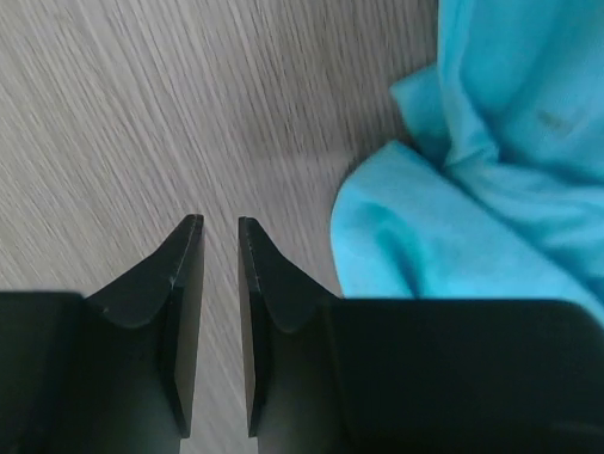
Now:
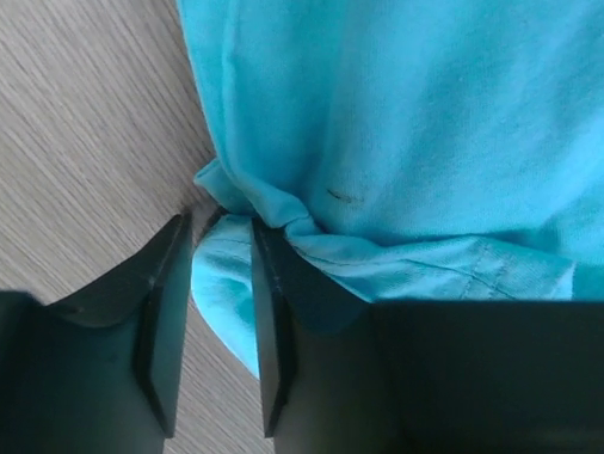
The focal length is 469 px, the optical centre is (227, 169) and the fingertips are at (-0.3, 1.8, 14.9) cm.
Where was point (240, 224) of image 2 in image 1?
[402, 153]
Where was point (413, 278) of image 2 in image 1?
[588, 225]
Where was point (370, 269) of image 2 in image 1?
[547, 210]
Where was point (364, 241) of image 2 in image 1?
[550, 178]
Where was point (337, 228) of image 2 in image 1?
[528, 160]
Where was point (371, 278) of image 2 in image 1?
[542, 222]
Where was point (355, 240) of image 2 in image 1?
[541, 176]
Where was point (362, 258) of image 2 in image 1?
[547, 195]
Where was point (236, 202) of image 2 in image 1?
[425, 121]
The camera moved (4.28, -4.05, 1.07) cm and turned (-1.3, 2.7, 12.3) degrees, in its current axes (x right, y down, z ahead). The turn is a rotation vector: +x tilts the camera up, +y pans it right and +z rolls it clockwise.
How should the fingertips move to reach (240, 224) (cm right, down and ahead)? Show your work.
Same point in image 1: (402, 153)
Lens distortion: small
Without the rotation = (402, 153) rotated by (1.3, -2.7, -12.3) degrees = (369, 109)
Parallax in x = 369 - 240 = 129 px
Pixels from centre = 369 - 227 = 142 px
Depth = (focal length · move right - pixels from centre · move ahead) / parallax = (469 · 4.28 - 142 · 1.07) / 129 = (2007.32 - 151.94) / 129 = 1855.38 / 129 = 14.4 cm
Right of the camera = (x - centre x) · depth / focal length = (240 - 227) · 14.4 / 469 = 0.4 cm
Down from the camera = (y - centre y) · depth / focal length = (224 - 169) · 14.4 / 469 = 1.7 cm
Offset = (right, down, depth) - fingertips = (0.4, 1.7, 14.4) - (-0.3, 1.8, 14.9) = (0.7, -0.1, -0.5) cm
Would the fingertips close on that exact spot? yes
